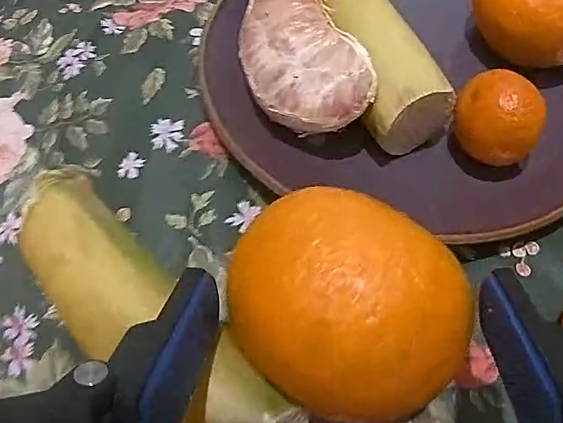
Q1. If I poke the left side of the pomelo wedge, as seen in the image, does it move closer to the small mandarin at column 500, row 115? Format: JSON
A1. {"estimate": "yes"}

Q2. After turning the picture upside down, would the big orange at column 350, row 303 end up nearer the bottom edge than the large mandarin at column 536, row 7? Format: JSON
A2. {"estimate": "no"}

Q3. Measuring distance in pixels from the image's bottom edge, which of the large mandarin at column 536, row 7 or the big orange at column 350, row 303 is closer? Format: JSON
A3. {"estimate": "the big orange"}

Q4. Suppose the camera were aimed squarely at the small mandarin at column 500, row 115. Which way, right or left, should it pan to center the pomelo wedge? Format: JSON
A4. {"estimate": "left"}

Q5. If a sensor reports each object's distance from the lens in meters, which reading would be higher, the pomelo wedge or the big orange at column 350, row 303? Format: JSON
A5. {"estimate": "the pomelo wedge"}

